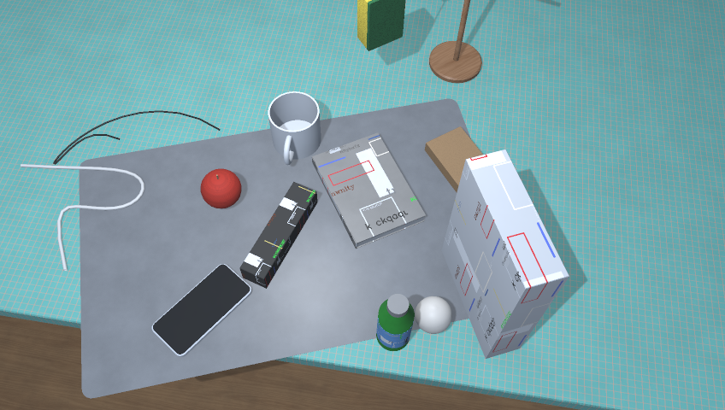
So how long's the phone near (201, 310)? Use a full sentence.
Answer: Judging from the image, the phone near (201, 310) is about 14.9 centimeters long.
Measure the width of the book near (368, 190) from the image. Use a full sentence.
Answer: Edge to edge, the book near (368, 190) spans 13.0 centimeters.
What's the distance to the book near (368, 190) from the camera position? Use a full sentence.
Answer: The depth at the book near (368, 190) is 113.2 centimeters.
